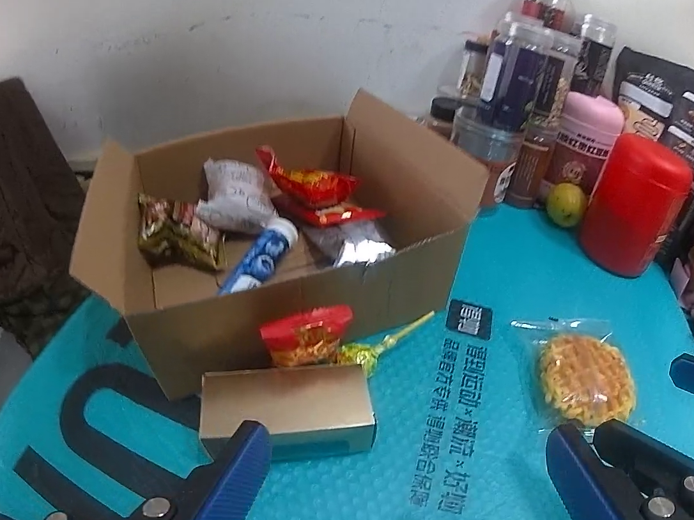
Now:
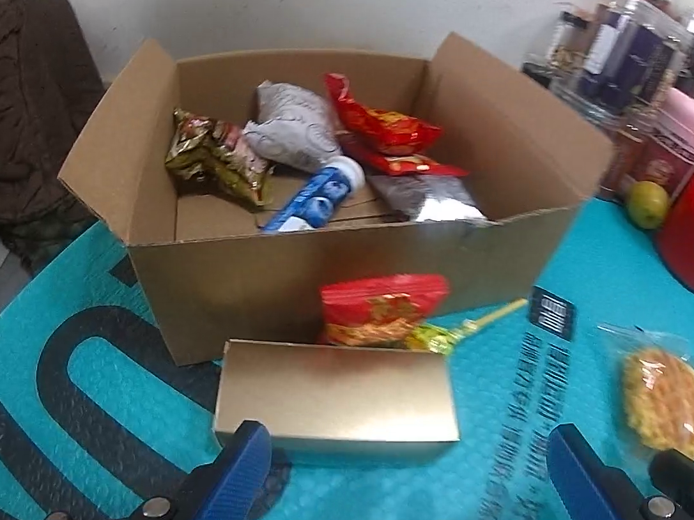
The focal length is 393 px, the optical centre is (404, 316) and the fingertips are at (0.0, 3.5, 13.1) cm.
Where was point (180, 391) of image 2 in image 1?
[174, 420]
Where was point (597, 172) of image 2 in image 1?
[477, 200]
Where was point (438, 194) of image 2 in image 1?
[354, 239]
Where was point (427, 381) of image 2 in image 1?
[353, 386]
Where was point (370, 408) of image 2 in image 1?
[309, 409]
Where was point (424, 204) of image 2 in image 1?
[344, 249]
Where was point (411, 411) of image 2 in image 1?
[339, 408]
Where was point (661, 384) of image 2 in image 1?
[572, 363]
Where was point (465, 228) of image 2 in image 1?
[362, 268]
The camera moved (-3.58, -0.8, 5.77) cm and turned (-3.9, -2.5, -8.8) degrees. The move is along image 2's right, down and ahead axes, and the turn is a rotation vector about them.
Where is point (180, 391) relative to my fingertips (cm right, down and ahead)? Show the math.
Same point in image 1: (174, 420)
Lens distortion: too large to triangulate
Depth by eye: about 17.4 cm
Right of the camera: about -11.4 cm
Down from the camera: about 3.8 cm
Offset = (right, down, depth) - fingertips = (-11.4, 3.8, 17.4) - (0.0, 3.5, 13.1) = (-11.4, 0.3, 4.3) cm
Between the fingers? no
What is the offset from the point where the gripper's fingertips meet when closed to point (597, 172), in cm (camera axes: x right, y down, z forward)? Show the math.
Same point in image 1: (477, 200)
Lens distortion: too large to triangulate
Depth by eye: about 19.6 cm
Right of the camera: about 11.1 cm
Down from the camera: about -8.3 cm
Offset = (right, down, depth) - fingertips = (11.1, -8.3, 19.6) - (0.0, 3.5, 13.1) = (11.1, -11.8, 6.5) cm
Between the fingers? no
